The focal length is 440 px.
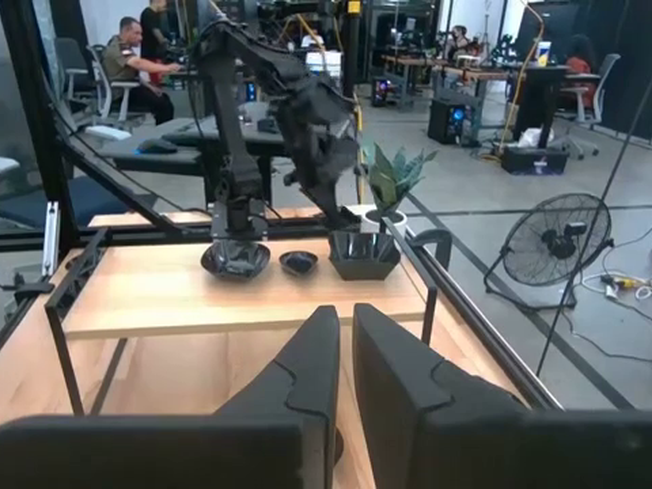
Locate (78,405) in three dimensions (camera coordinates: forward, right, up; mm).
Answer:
(476, -277, -180)

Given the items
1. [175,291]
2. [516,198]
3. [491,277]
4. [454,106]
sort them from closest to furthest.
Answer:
[175,291]
[491,277]
[516,198]
[454,106]

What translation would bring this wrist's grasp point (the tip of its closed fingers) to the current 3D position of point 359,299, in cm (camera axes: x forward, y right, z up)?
(40.9, 3.3, -4.5)

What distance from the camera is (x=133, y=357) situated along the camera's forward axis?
2.038ft

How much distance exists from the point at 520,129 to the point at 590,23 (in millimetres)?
1085

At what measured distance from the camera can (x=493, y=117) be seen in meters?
4.892

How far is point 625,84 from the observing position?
416.5cm

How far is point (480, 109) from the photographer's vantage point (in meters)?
4.655

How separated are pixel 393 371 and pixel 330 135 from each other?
2.058ft

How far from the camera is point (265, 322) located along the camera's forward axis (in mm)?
476

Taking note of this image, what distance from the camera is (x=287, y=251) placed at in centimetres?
61.8

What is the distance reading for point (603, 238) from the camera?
205.3 centimetres

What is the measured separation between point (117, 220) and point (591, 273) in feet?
8.604

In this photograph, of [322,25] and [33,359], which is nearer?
[33,359]

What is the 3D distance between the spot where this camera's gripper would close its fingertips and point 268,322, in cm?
37.9

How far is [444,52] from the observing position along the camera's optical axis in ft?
15.650

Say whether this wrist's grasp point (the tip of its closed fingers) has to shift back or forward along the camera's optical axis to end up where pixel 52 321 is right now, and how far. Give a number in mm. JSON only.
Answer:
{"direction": "forward", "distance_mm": 328}

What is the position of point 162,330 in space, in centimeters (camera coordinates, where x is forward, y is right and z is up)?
(46.0, -17.4, -9.2)

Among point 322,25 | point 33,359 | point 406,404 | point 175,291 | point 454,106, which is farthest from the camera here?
point 454,106

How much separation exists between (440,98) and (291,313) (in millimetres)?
4774

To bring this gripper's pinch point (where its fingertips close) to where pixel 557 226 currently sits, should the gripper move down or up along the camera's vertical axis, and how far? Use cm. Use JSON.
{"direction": "up", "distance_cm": 10.3}

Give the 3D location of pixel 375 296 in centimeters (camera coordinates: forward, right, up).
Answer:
(52.6, 5.8, -6.2)

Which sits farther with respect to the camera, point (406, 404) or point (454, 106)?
point (454, 106)

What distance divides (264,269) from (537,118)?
4320 mm

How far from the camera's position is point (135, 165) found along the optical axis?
4.196 feet

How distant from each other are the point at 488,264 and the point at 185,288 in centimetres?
234.2
